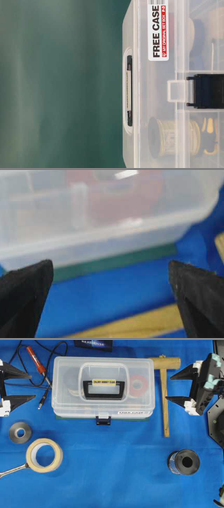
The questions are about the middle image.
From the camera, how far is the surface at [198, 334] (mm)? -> It's 122 millimeters away.
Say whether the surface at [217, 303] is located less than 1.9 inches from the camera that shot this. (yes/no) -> No
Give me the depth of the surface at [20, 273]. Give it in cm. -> It's 12.7 centimeters away.
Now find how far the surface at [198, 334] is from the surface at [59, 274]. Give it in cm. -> Straight line: 20.9 centimeters.
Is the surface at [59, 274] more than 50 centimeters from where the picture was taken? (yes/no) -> No
